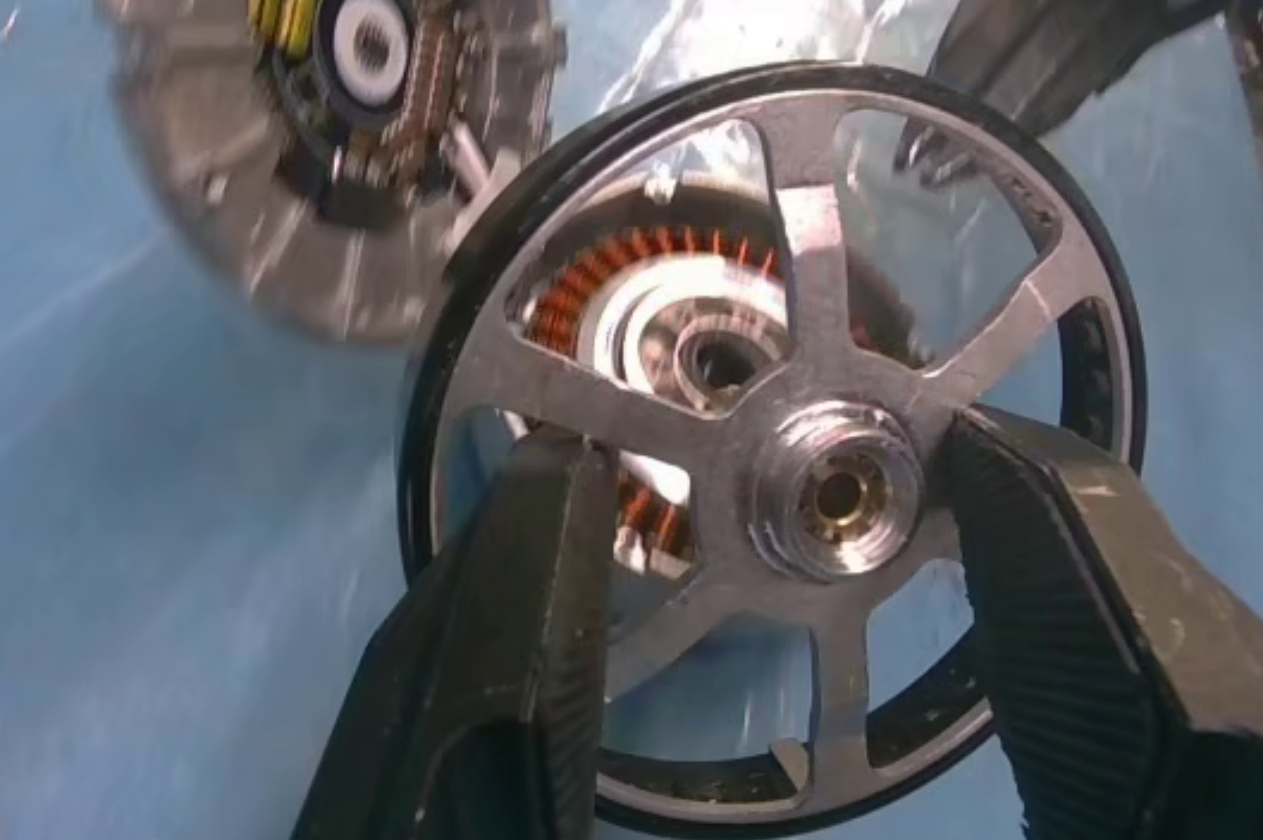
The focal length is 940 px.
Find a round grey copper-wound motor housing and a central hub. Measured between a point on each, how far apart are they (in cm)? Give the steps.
Round grey copper-wound motor housing: at (244, 137), depth ≈ 11.6 cm
Central hub: at (839, 495), depth ≈ 9.7 cm
Offset across the image ≈ 8.2 cm
Depth offset = 11.6 − 9.7 = 1.9 cm
Total distance = √(offset across the image² + depth offset²) = √(8.2² + 1.9²) = 8.4 cm
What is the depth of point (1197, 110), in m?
0.382
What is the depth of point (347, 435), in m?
0.180
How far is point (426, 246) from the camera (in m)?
0.151
